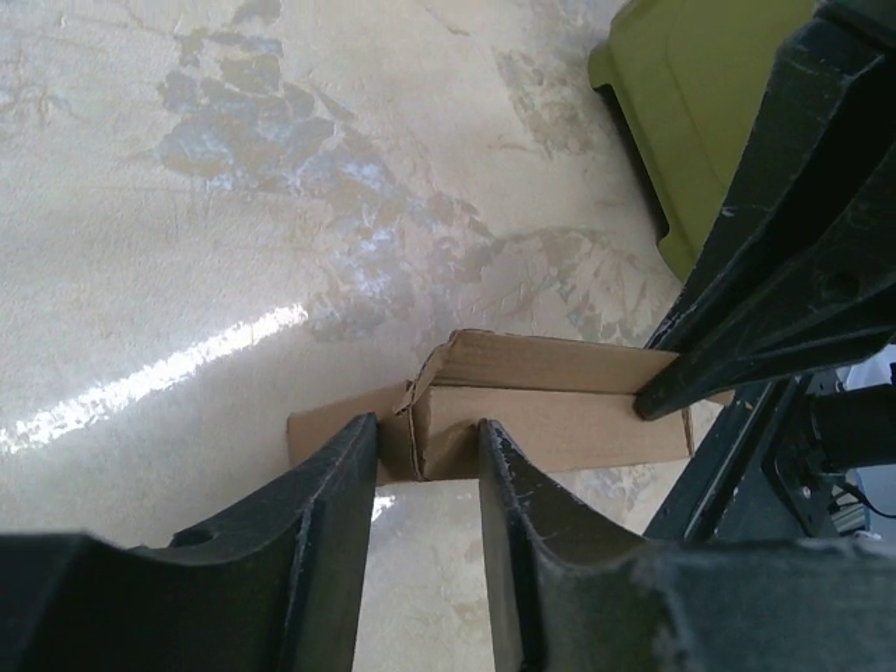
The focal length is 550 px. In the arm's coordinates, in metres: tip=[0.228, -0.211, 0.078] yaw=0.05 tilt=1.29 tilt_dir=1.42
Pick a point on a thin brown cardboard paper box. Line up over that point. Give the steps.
Thin brown cardboard paper box: pixel (557, 392)
Where the gripper would land: (426, 430)
Error right in the image ≈ 0.044 m
Error up in the image ≈ 0.017 m
Image right, in the arm's axes = (cos(yaw), sin(yaw)) = (cos(0.05), sin(0.05)) = (0.999, 0.050)
Image up, in the arm's axes = (-sin(yaw), cos(yaw)) = (-0.050, 0.999)
Move = error right × image right + error up × image up = 0.044 × (0.999, 0.050) + 0.017 × (-0.050, 0.999) = (0.043, 0.019) m
Target = tip + move = (0.228, -0.211) + (0.043, 0.019) = (0.271, -0.192) m
Length of the move = √(0.043² + 0.019²) = 0.047 m
Lined up before the move (within 0.02 m)? 0.047 ≥ 0.02, so no
